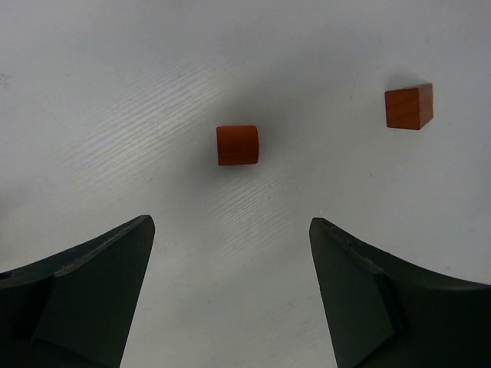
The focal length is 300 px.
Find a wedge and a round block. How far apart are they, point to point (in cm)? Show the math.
Wedge: pixel (409, 105), depth ≈ 21.9 cm
Round block: pixel (237, 144), depth ≈ 21.6 cm
Gap in the image plane ≈ 13.0 cm
Depth gap = 21.9 - 21.6 = 0.3 cm
Total distance = √(gap in the image plane² + depth gap²) = √(13.0² + 0.3²) = 13.0 cm
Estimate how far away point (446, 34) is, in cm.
23.8
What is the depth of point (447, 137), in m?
0.259
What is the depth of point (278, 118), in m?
0.240
